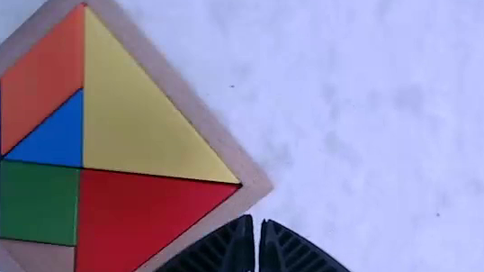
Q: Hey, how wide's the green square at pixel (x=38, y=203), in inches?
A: 1.3 in
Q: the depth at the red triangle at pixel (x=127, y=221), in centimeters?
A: 17.7 cm
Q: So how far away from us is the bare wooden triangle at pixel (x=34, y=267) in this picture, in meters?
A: 0.180 m
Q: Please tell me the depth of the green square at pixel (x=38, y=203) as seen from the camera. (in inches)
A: 6.9 in
